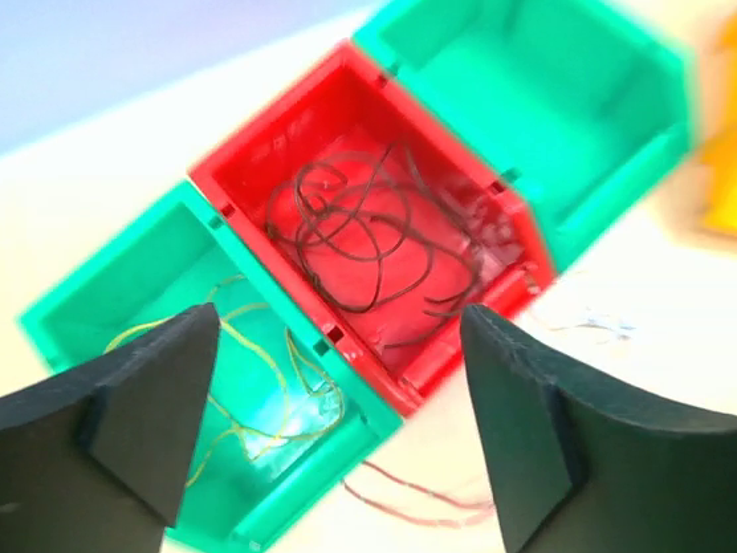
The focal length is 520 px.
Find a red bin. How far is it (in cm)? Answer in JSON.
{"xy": [369, 210], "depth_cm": 35.3}
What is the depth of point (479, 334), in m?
0.131
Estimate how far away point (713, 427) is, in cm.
5.2
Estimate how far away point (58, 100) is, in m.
0.356
